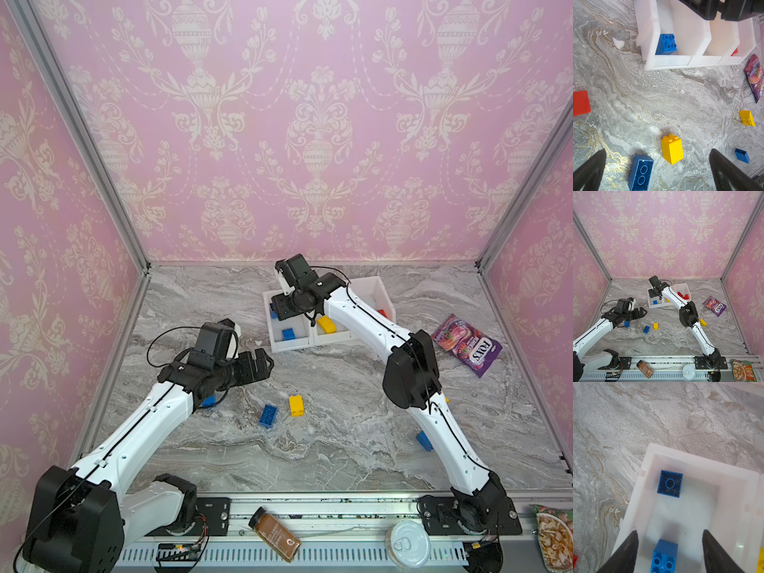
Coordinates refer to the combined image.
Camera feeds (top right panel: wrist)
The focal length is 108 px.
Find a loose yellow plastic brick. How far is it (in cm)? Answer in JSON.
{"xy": [672, 152], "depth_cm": 21.1}
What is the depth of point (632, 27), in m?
0.217
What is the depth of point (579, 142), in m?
0.165
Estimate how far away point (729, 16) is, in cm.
10.5
